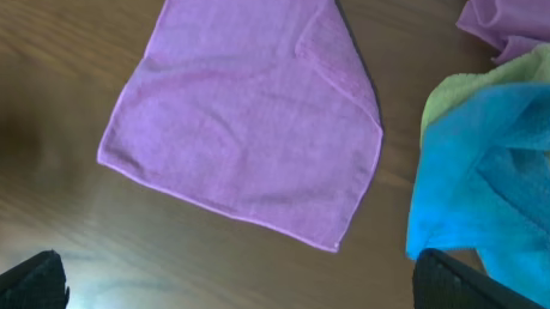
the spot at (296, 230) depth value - 16.8in.
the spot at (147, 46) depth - 18.3in.
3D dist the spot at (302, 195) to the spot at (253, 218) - 2.3in.
